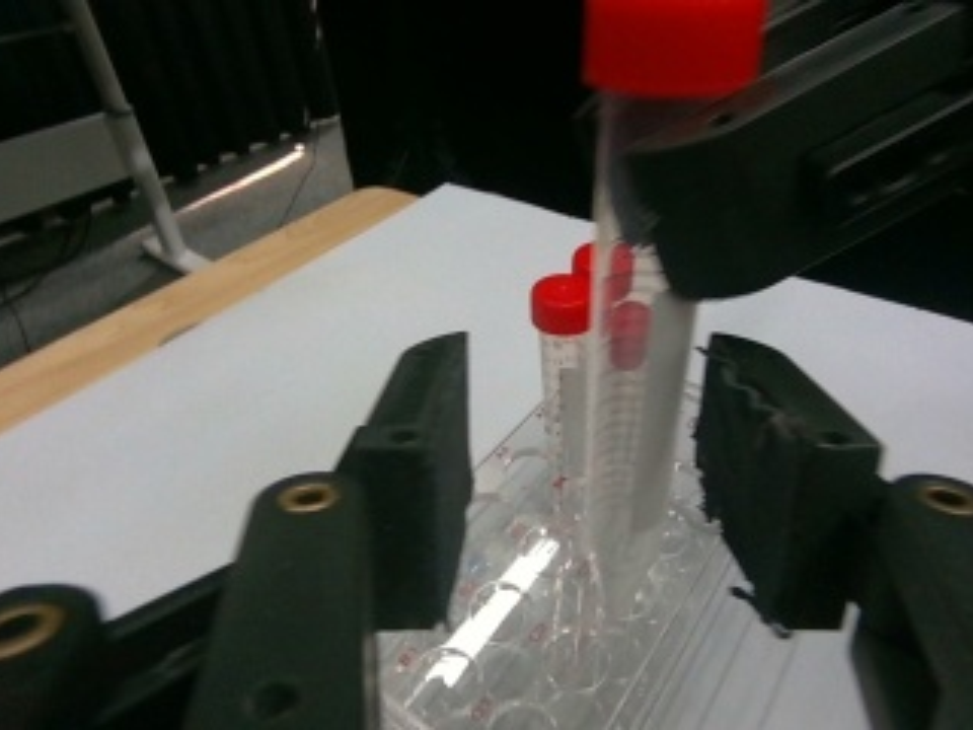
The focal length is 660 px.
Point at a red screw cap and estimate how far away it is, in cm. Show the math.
Pixel: (670, 50)
Opposite edges: (585, 48), (758, 48)
Size in the image = 758 - 585 = 173 px
True size ≈ 2.1 cm
Distance = focal length × true size / size in the image = 660 × 2.1 / 173 = 8.0 cm
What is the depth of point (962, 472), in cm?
30.2
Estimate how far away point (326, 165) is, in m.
2.222
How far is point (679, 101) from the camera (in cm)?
8.1
